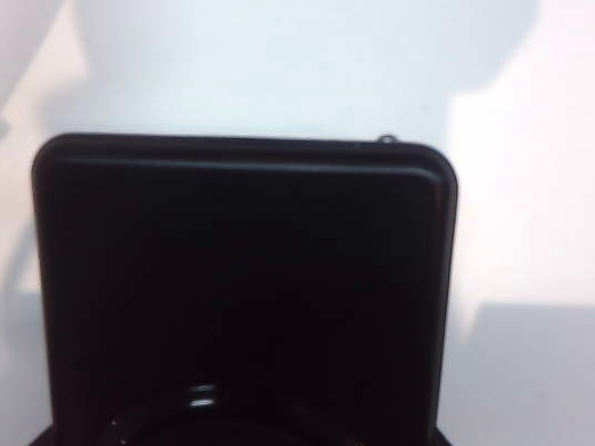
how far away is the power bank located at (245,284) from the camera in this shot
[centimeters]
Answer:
8.3
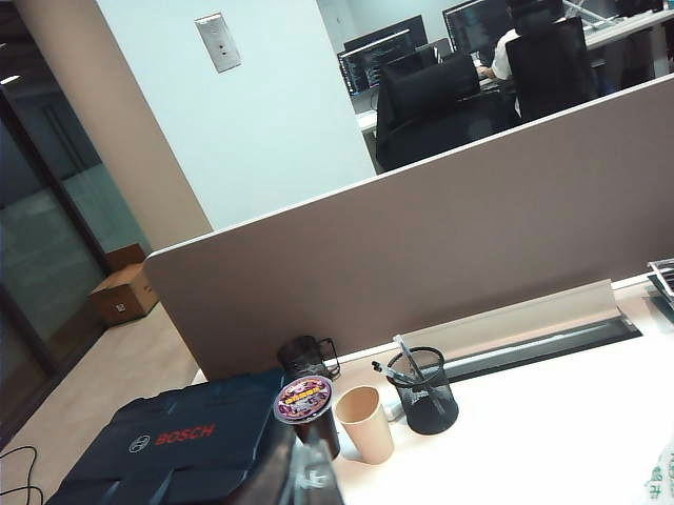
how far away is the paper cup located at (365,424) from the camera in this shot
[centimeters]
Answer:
66.8
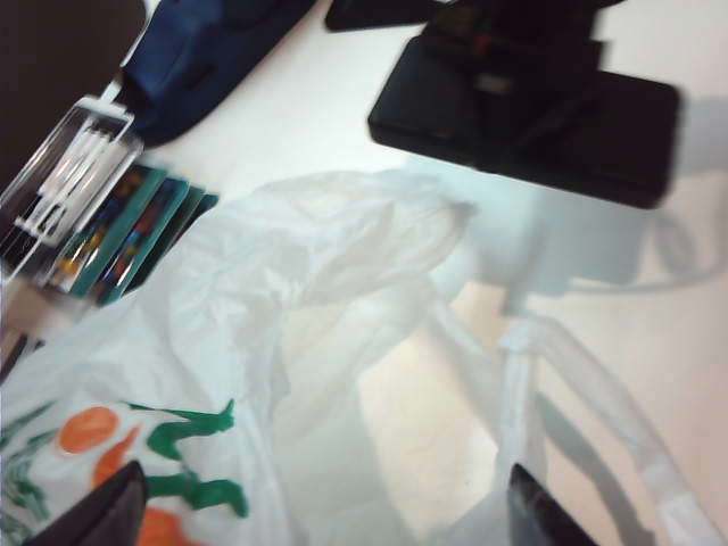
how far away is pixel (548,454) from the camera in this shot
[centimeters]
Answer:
27.8
